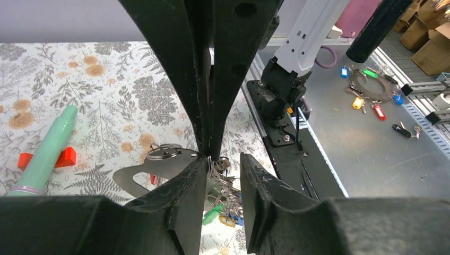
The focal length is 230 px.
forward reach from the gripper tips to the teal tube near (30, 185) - 7 centimeters
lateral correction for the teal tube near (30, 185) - left
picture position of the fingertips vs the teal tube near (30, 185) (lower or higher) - higher
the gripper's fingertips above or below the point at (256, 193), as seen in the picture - above
